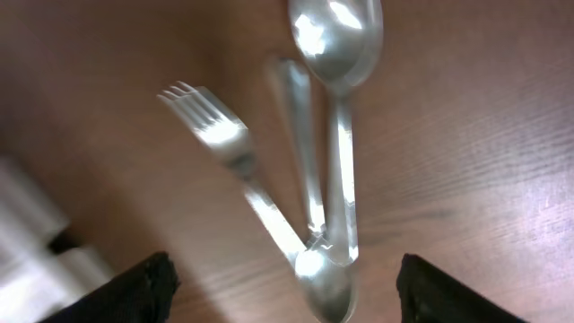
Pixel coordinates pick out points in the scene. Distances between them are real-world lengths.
pixel (251, 96) → pixel (221, 166) length - 6 cm.
sensor-to-pixel (251, 96) distance - 19 cm.
front-most of pixel (54, 110), pixel (354, 91) - Pixel (354, 91).
front-most of pixel (500, 25), pixel (221, 166) - Pixel (500, 25).
camera range to pixel (265, 36) - 18 cm.
camera depth of pixel (290, 125) - 19 cm.
